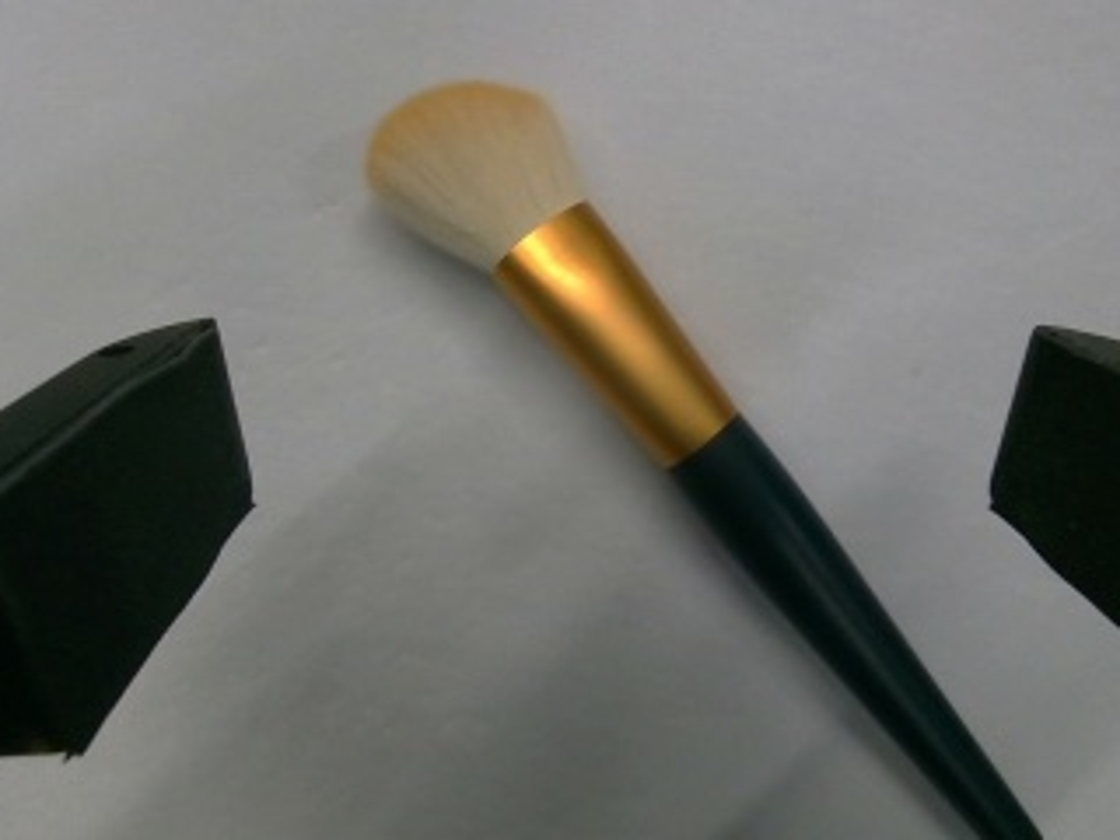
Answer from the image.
Which 3D move takes the makeup brush at (470, 169) to the gold ferrule at (568, 274), stated as camera left/right, up/down and forward/back distances?
=> Right by 1.7 centimeters / down by 1.8 centimeters / forward by 0.2 centimeters.
Is the gold ferrule too wide for a parallel gripper with a 0.76 centimeters stroke?
A) Yes
B) No
=> A
